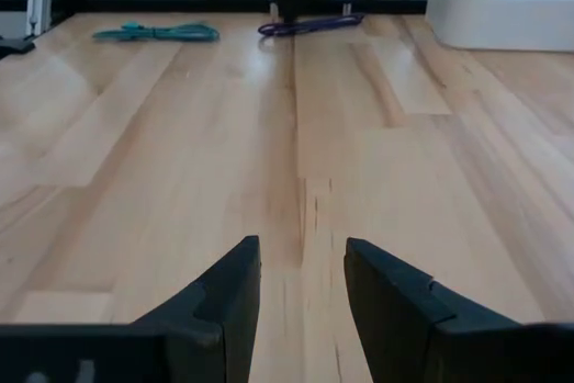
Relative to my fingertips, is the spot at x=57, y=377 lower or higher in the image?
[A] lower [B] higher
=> A
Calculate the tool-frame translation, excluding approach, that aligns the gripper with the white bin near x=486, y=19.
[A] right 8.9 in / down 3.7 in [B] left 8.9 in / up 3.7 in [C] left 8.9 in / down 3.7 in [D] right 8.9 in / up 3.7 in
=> D
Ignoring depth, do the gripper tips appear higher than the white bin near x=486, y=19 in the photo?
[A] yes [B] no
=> B
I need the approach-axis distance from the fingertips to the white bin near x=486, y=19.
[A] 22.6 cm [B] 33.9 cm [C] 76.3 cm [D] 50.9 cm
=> B
